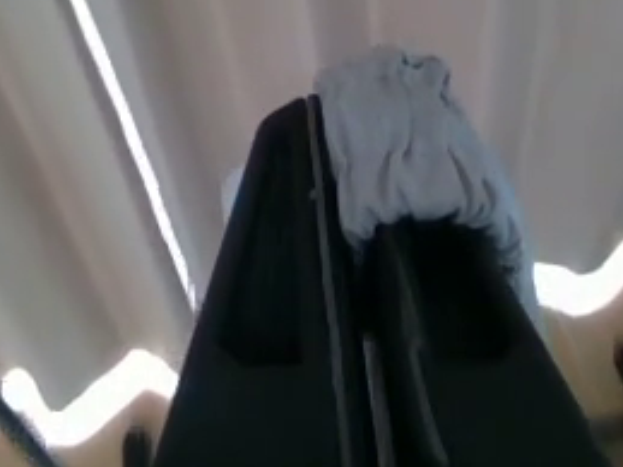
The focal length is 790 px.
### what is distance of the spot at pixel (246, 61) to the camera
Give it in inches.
30.6 inches.

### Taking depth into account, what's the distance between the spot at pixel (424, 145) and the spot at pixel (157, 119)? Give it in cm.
71.3 centimeters.

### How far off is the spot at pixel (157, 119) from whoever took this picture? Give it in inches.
32.0 inches.

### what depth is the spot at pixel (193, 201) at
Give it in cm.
92.8 centimeters.

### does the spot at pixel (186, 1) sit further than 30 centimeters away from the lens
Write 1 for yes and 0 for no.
1

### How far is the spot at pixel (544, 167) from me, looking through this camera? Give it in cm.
98.9 centimeters.

